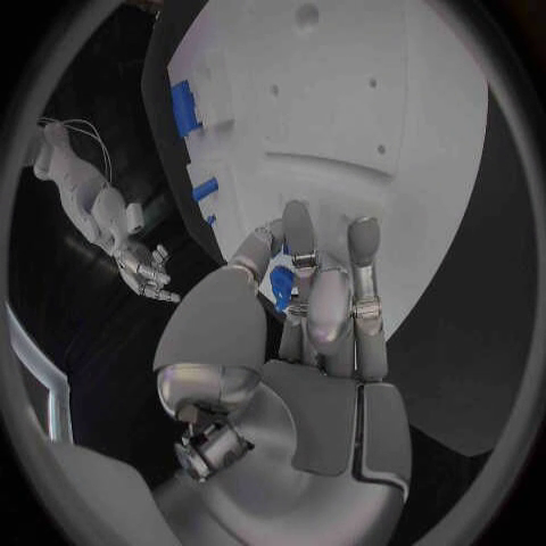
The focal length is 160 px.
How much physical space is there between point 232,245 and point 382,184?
24.5 centimetres

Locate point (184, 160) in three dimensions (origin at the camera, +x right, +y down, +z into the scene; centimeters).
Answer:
(-18.5, -18.6, 25.9)

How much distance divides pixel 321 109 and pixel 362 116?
2.7 centimetres

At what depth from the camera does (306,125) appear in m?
0.091

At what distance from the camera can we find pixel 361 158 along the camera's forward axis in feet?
0.259

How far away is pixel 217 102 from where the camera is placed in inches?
4.48

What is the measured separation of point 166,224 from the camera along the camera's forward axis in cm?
109.6

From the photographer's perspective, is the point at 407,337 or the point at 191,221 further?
the point at 191,221

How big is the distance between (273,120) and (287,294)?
160mm

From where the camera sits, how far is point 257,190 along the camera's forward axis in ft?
0.545

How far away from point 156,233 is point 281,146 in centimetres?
138.6

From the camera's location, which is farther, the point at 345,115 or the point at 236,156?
the point at 236,156

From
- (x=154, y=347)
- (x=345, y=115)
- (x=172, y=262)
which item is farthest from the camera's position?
(x=172, y=262)

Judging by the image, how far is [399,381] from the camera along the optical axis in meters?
0.168

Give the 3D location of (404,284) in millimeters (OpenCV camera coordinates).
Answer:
(106, 7, 103)

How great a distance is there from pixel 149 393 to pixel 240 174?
0.962m

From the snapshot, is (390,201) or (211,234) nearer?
(390,201)

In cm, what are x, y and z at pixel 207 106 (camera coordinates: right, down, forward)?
(-7.0, -13.8, 11.7)

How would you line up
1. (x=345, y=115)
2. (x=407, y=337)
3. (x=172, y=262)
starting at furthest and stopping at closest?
(x=172, y=262)
(x=407, y=337)
(x=345, y=115)

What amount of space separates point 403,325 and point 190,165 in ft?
1.172

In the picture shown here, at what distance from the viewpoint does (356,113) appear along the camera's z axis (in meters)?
0.066

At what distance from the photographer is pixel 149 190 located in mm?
850

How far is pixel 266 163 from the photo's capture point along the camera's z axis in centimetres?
13.9
